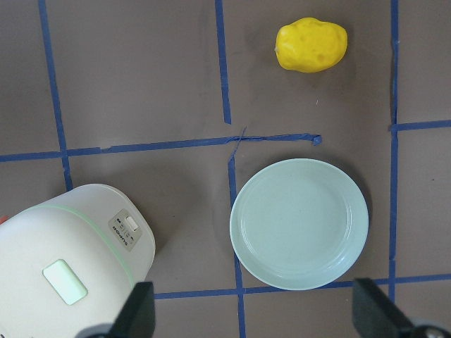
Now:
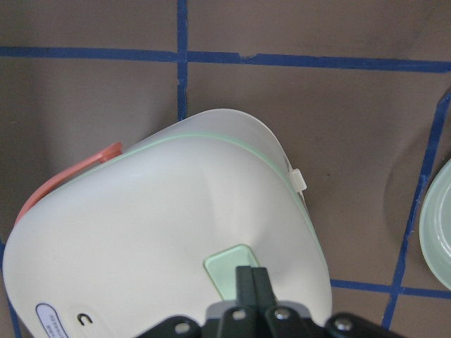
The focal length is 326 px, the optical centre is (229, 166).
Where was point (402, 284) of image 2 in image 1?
[243, 286]
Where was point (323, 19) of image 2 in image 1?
[146, 122]
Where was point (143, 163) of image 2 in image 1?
[10, 225]
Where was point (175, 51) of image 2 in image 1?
[59, 151]
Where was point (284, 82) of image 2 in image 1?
[131, 161]
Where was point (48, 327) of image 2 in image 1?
out of view
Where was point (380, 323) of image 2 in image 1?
[237, 319]
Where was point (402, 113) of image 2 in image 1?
[208, 171]
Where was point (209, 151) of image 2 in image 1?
[44, 213]
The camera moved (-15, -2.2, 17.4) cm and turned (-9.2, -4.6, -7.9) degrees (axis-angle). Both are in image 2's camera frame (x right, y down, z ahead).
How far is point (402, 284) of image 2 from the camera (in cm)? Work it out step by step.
In image 1: (243, 286)
Lens distortion: small
Without the rotation = (243, 286) rotated by (9.2, 4.6, 7.9) degrees = (256, 232)
Parallax in x = 256 - 402 = -146 px
Pixels from centre = 256 - 229 = 27 px
Depth = (focal length × move right - pixels from centre × move ahead) / parallax = (326 × (-15) - 27 × 17.4) / (-146) = (-4890 - 469.8) / (-146) = -5359.8 / (-146) = 36.7 cm
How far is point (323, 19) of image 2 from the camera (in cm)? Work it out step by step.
In image 1: (146, 122)
Lens distortion: small
Without the rotation = (146, 122) rotated by (9.2, 4.6, 7.9) degrees = (181, 59)
Parallax in x = 181 - 323 = -142 px
Pixels from centre = 181 - 229 = -48 px
Depth = (focal length × move right - pixels from centre × move ahead) / parallax = (326 × (-15) - (-48) × 17.4) / (-142) = (-4890 - (-835.2)) / (-142) = -4054.8 / (-142) = 28.6 cm
